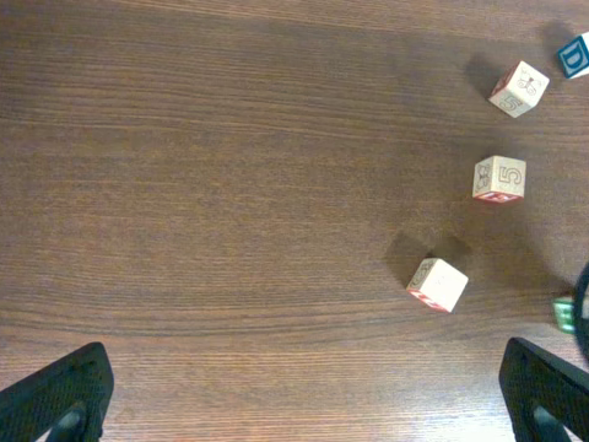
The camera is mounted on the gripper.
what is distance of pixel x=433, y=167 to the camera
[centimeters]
34.5
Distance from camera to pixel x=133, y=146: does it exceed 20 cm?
yes
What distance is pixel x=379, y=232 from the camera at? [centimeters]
33.2
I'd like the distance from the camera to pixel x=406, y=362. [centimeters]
32.0
